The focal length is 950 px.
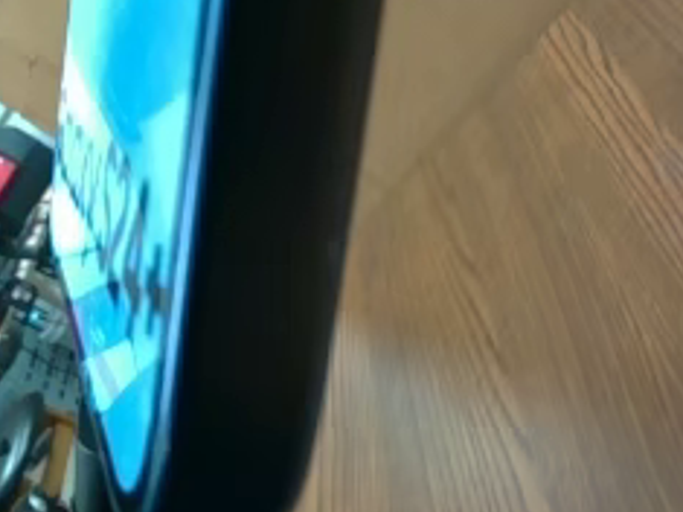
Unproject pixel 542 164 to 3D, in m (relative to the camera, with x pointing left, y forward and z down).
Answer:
(-0.142, 0.738, -0.069)

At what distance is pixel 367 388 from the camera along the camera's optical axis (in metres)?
0.762

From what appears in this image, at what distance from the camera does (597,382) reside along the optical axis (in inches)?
22.58

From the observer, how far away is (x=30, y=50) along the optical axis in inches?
31.05

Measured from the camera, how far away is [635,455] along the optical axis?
523 mm

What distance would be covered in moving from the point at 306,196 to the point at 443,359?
26.09 inches

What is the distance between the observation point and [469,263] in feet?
2.437

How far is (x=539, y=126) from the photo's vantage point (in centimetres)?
77.0

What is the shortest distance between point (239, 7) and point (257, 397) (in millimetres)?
21

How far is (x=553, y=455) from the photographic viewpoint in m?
0.569

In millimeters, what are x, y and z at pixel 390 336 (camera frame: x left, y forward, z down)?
(-35, 777, 62)

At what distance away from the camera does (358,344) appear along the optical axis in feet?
2.668

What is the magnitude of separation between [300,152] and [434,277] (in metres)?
0.725

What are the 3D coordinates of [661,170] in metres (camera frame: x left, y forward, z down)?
(-0.189, 0.627, -0.054)

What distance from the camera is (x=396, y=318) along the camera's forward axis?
78.8 cm
